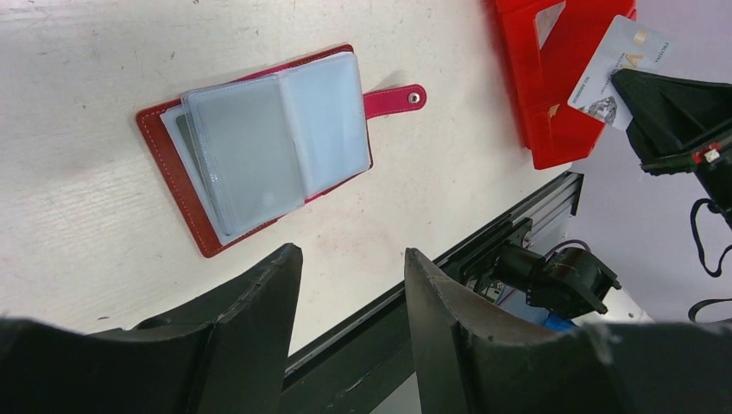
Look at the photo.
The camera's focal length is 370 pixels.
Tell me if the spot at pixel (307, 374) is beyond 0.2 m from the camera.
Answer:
yes
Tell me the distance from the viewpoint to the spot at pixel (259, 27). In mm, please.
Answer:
approximately 235 mm
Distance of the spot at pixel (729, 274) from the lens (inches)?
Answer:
approximately 24.1 in
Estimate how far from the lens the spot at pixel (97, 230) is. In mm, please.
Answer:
approximately 209 mm
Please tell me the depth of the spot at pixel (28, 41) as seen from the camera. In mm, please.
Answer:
approximately 167 mm
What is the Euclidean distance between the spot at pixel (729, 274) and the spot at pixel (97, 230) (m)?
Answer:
approximately 0.862 m
